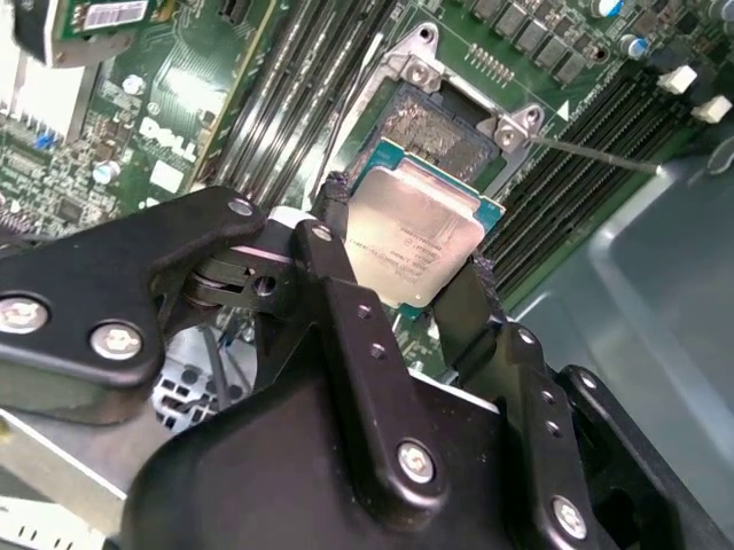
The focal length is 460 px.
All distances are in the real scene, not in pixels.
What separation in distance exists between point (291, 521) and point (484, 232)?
0.375 ft

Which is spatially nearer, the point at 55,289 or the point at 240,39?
the point at 55,289

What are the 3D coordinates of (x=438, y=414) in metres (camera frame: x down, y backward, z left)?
(0.026, -0.082, -0.013)

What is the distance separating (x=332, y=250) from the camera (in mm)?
106

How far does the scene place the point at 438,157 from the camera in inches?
7.90

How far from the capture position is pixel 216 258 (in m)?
0.10

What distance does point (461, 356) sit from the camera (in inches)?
5.16

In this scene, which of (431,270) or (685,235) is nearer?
(431,270)

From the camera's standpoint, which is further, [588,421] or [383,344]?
[588,421]

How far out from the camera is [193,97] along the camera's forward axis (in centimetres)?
19.4

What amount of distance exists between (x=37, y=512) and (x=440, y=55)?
295mm

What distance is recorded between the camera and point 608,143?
194 mm

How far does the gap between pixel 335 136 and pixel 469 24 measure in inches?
2.72

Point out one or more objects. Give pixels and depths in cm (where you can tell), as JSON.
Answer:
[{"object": "thin lever", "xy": [596, 152]}, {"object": "cpu", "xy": [413, 235], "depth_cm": 14.8}]

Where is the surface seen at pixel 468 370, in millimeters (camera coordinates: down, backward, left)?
(27, -125, -28)

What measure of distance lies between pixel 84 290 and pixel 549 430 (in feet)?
0.27

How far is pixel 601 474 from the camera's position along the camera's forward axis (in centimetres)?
9.6

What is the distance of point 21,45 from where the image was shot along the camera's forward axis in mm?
125
